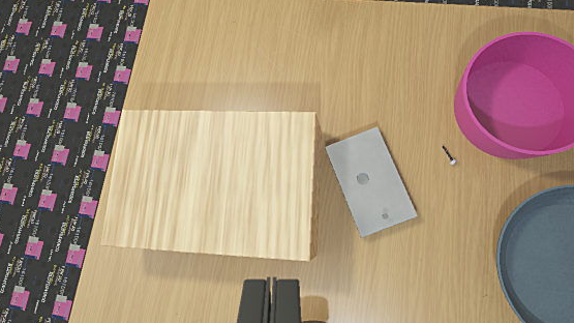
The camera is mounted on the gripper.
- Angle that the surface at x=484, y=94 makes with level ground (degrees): 0
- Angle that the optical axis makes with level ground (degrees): 77
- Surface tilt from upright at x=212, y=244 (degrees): 90
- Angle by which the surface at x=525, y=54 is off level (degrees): 84
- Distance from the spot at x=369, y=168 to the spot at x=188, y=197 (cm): 17
